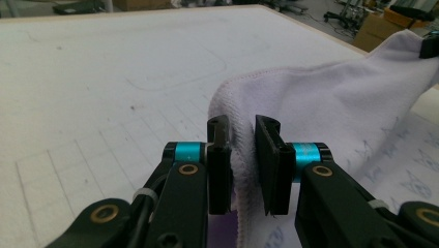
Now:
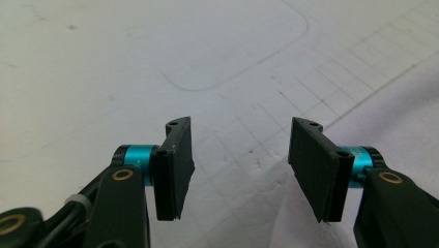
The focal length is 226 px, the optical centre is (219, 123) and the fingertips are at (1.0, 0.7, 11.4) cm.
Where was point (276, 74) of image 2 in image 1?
[203, 87]
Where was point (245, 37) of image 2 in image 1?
[185, 67]
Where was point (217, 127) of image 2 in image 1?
[162, 109]
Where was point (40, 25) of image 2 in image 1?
[34, 44]
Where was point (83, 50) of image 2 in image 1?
[68, 61]
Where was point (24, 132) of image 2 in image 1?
[15, 101]
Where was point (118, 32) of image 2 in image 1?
[96, 54]
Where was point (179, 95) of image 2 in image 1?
[137, 91]
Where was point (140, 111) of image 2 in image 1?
[109, 97]
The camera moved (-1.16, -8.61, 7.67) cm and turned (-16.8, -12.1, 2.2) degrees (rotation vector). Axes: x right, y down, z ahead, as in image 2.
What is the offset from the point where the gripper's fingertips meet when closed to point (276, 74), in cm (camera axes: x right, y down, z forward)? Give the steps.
Match in image 1: (203, 87)
Lens distortion: small
Corrected for the turn = (203, 87) rotated by (16.8, 12.1, -2.2) degrees = (249, 12)
Disparity in y = 12 - 74 = -62 px
Pixels from centre = 12 - 123 = -111 px
Depth = (focal length * move down - pixels from centre * move ahead) / disparity = (226 * (-8.61) - (-111) * 7.67) / (-62) = (-1945.86 - (-851.37)) / (-62) = -1094.49 / (-62) = 17.7 cm
Right of the camera = (x - centre x) * depth / focal length = (276 - 219) * 17.7 / 226 = 4.5 cm
Down from the camera = (y - centre y) * depth / focal length = (74 - 123) * 17.7 / 226 = -3.8 cm
From the fingertips = (right, down, depth) - fingertips = (4.5, -3.8, 17.7) - (1.0, 0.7, 11.4) = (3.5, -4.5, 6.3) cm
Between the fingers? no
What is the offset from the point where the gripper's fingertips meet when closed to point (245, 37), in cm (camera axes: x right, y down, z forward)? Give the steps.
Match in image 1: (185, 67)
Lens distortion: small
Corrected for the turn = (185, 67) rotated by (16.8, 12.1, -2.2) degrees = (228, -10)
Disparity in y = -10 - 37 = -47 px
Pixels from centre = -10 - 123 = -133 px
Depth = (focal length * move down - pixels from centre * move ahead) / disparity = (226 * (-8.61) - (-133) * 7.67) / (-47) = (-1945.86 - (-1020.11)) / (-47) = -925.75 / (-47) = 19.7 cm
Right of the camera = (x - centre x) * depth / focal length = (245 - 219) * 19.7 / 226 = 2.3 cm
Down from the camera = (y - centre y) * depth / focal length = (37 - 123) * 19.7 / 226 = -7.5 cm
From the fingertips = (right, down, depth) - fingertips = (2.3, -7.5, 19.7) - (1.0, 0.7, 11.4) = (1.3, -8.2, 8.3) cm
Between the fingers? no
